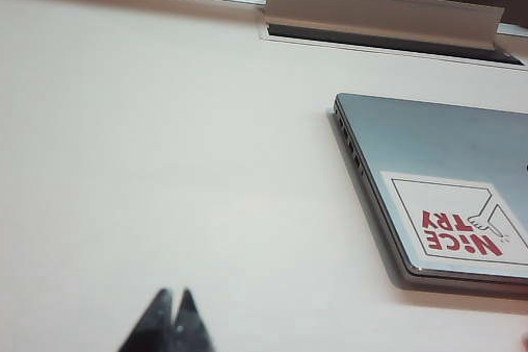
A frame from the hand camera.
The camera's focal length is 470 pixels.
Give me the depth of the sticker at pixel (459,221). Give it in cm. Number only.
33.8
Give the depth of the laptop relative to the camera. Give it in cm. Number only.
38.7
In this picture, the sticker at pixel (459,221) is left of the gripper or right?
right
Find the left/right offset of the laptop relative to the tips of the gripper. Give it in cm.
19.5 to the right
